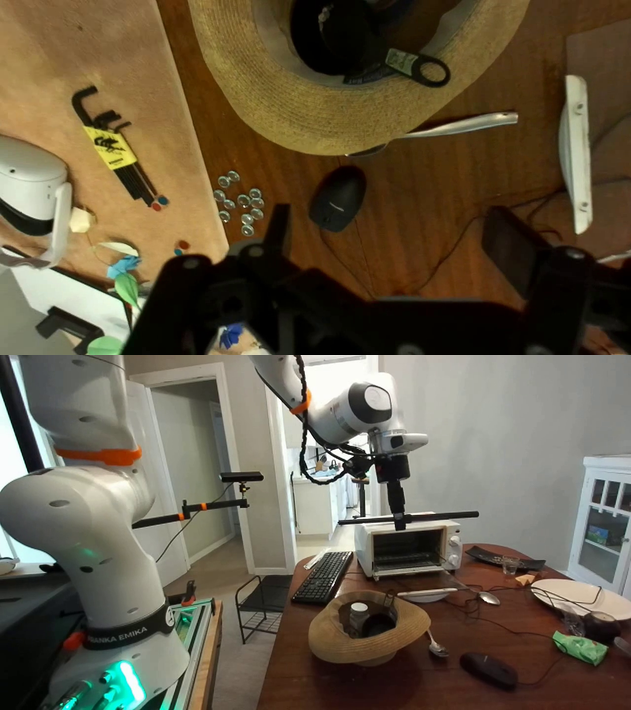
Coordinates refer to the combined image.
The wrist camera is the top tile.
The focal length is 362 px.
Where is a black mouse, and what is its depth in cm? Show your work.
Pixel: (338, 200)
Edges: (322, 229), (354, 165)
Span in pixels = sqrt((354 - 322)^2 + (229 - 165)^2) = 72 px
Physical span: about 10.5 cm
Distance = focal length * physical span / span in pixels = 362 * 10.5 / 72 = 52.8 cm
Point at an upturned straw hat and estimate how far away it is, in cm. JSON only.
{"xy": [316, 118], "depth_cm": 34.3}
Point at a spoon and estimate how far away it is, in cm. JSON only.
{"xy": [463, 124], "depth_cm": 43.1}
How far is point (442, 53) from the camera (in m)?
0.305
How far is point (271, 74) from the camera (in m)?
0.340
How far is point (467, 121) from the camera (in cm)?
42.9
